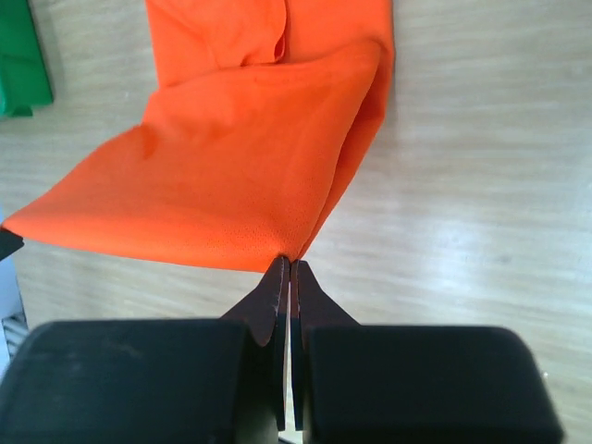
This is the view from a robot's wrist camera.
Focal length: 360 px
What distance separates the spot at pixel column 515, row 106 from the camera (inches)? Tell me briefly.
=> 9.2in or so.
Looking at this photo, would you say the spot at pixel column 256, row 205 is nearer to the camera than the spot at pixel column 449, row 160? Yes or no?
=> yes
Checking: how far is the spot at pixel column 182, row 76 from my camera right now (inches)? Tell me briefly.
=> Roughly 13.2in.
Pick the farther one: the spot at pixel column 111, row 216 or the spot at pixel column 497, row 267. Tell me briefly.
=> Looks like the spot at pixel column 497, row 267.
Distance from the spot at pixel column 1, row 252 to the spot at pixel column 111, row 216 (inches)? Tell me briefly.
=> Around 4.4in.
In this picture, how far from the camera is the spot at pixel column 1, row 252 (inches)? Tell me briefly.
=> About 9.7in from the camera.
